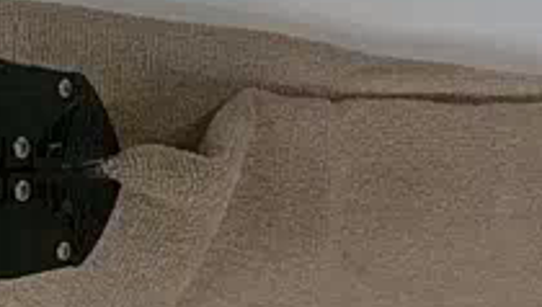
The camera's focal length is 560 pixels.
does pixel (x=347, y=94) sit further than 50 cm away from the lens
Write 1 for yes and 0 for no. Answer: 0
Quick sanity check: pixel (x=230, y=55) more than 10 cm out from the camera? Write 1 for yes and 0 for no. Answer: 1
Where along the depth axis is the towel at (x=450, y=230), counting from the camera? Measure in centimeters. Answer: 29.2 cm.
